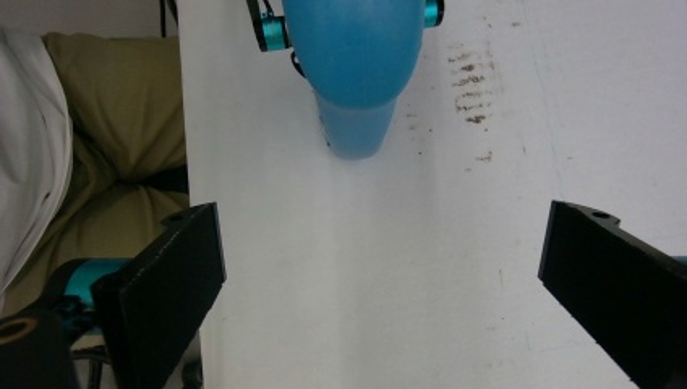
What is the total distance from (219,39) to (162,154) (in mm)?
220

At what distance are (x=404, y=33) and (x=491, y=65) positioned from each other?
21.0 centimetres

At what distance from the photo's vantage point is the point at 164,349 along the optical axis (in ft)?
0.228

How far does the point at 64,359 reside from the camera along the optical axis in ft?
0.156

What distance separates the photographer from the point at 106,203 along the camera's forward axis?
1.341ft

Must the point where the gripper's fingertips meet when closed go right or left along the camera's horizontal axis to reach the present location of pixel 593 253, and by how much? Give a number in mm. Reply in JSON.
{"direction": "right", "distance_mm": 49}

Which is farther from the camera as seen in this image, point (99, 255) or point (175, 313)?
point (99, 255)

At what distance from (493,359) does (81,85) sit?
0.487 meters

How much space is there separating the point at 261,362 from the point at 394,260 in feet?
0.411

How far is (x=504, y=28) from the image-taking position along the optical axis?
0.302 meters

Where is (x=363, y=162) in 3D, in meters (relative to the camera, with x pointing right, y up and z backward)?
(0.016, 0.025, -0.283)

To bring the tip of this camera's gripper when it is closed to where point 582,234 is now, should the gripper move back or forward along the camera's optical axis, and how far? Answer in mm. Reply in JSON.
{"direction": "back", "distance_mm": 29}

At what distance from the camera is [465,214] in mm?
280

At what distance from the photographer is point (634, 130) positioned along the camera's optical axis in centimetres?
29.3

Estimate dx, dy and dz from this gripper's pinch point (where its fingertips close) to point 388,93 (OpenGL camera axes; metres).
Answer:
(0.008, 0.045, -0.024)

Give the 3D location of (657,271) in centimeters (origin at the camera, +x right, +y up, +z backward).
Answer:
(5.8, -1.4, -6.5)

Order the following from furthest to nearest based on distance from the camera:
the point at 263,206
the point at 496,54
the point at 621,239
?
the point at 496,54
the point at 263,206
the point at 621,239

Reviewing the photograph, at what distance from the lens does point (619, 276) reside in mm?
73

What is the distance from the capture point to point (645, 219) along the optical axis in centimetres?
28.4

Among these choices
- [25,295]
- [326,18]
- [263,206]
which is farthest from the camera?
[25,295]

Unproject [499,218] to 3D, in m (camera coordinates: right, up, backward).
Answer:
(0.125, -0.019, -0.280)

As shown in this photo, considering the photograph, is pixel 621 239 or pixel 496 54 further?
pixel 496 54

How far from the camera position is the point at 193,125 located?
0.283m

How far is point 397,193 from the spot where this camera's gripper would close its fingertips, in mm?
172

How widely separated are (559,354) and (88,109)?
0.515 meters

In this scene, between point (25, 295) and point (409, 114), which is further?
point (25, 295)

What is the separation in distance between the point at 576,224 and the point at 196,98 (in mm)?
281
